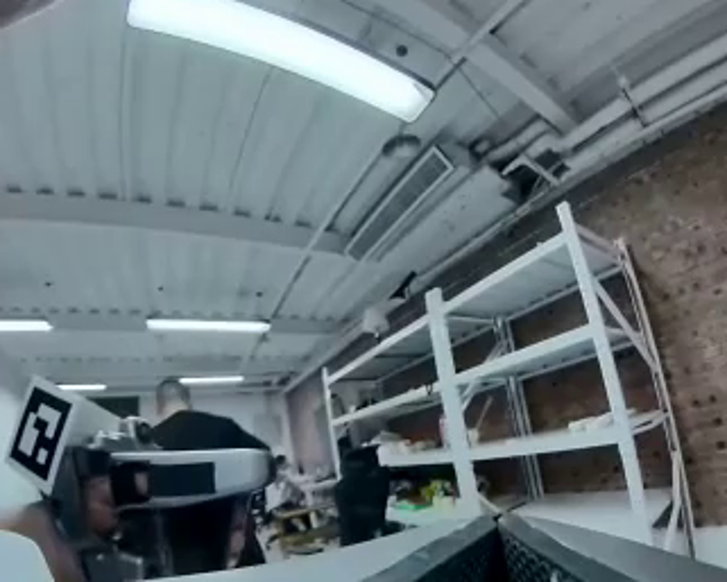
depth order the spot at column 488, row 134 vs the spot at column 569, row 420 - farther	The spot at column 488, row 134.
camera depth of the spot at column 723, row 279	1.05 m.
the spot at column 556, row 159 distance from lens	1.97 m.
viewer distance to the spot at column 277, row 411	6.74 m.
d(the spot at column 556, row 159, the spot at column 445, row 386)	1.63 m.
